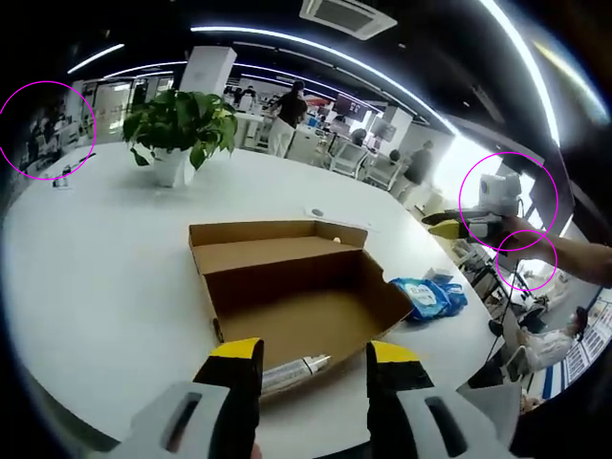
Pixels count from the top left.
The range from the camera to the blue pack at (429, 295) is 433mm.
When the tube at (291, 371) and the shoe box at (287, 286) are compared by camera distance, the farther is the shoe box.
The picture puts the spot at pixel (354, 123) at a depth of 2975mm.
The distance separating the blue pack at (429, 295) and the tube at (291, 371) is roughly 383mm.
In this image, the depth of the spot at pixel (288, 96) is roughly 2070mm.
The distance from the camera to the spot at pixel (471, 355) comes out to 366mm.
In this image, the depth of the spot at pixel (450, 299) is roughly 450mm.
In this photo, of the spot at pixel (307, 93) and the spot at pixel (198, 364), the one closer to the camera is the spot at pixel (198, 364).
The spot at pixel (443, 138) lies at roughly 3831mm from the camera.
